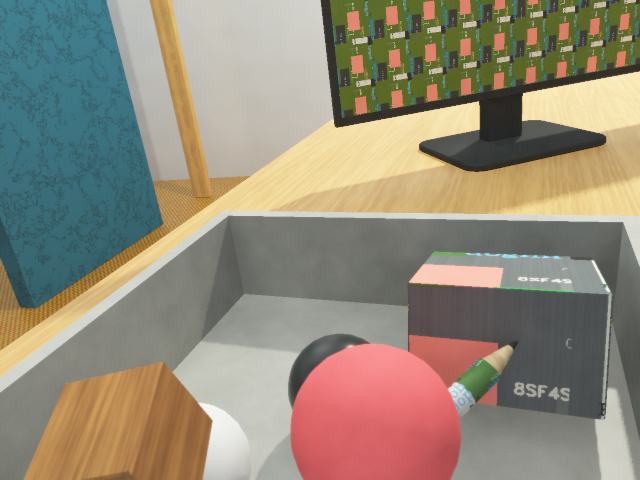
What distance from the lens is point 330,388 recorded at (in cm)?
19.5

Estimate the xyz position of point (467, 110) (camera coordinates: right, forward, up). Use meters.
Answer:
(0.289, 1.049, 0.253)

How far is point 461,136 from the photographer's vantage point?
2.724 ft

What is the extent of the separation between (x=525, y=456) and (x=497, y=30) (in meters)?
0.605

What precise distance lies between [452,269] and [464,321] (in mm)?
40

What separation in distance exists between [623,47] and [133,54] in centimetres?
287.4

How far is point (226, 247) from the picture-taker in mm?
429

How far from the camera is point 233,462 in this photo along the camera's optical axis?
234 millimetres

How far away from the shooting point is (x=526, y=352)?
26.3 cm

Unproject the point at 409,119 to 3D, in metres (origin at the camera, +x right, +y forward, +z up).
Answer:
(0.173, 1.038, 0.233)

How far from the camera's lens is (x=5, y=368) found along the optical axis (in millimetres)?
402

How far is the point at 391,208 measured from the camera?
61.1 cm

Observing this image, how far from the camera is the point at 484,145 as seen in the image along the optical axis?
2.518 feet

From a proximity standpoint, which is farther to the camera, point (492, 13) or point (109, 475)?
point (492, 13)

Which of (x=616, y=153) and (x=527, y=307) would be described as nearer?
(x=527, y=307)

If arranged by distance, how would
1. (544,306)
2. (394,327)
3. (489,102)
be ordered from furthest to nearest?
(489,102)
(394,327)
(544,306)

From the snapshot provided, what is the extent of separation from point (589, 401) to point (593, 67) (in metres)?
0.670
